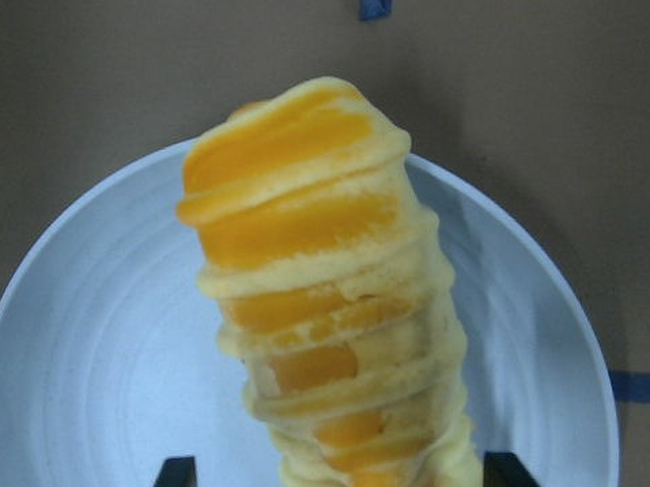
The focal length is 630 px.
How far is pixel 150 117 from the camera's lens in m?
0.210

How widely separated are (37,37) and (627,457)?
0.243 meters

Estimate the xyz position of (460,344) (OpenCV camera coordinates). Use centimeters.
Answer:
(3.6, 2.7, 17.1)

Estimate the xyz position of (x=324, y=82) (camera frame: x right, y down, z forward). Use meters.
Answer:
(0.000, -0.041, 0.163)

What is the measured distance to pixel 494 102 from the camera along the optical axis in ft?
0.667

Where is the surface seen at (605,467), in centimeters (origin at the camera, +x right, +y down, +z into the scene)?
(8.1, 6.5, 18.6)

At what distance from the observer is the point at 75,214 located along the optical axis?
185 mm

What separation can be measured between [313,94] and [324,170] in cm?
2.1

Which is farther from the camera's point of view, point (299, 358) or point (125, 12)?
point (125, 12)

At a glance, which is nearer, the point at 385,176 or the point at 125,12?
the point at 385,176

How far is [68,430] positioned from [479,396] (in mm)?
138

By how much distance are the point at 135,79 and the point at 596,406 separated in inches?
6.96

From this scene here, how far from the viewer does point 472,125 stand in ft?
0.671

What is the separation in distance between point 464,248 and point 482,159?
0.031 meters

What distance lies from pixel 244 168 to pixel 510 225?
0.251 feet

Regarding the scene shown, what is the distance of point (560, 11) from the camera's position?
0.655 feet

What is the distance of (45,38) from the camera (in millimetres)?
210

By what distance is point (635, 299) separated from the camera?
0.679ft

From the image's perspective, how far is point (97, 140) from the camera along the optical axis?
0.212 m

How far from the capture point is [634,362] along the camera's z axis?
0.209 metres

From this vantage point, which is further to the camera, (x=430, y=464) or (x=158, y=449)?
(x=158, y=449)
